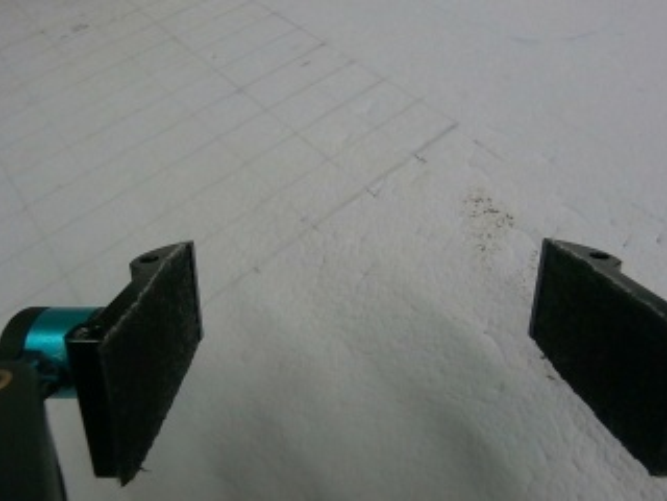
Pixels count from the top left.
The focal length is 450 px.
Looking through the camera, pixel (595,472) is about 0.106 metres away.
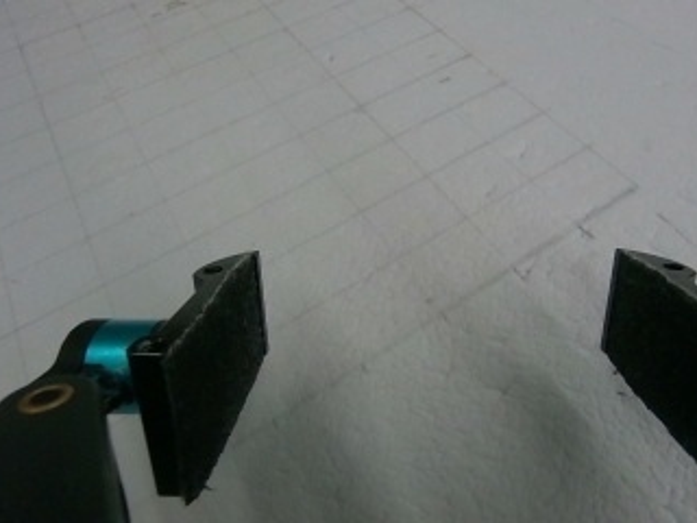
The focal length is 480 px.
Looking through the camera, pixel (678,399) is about 0.072 metres away.
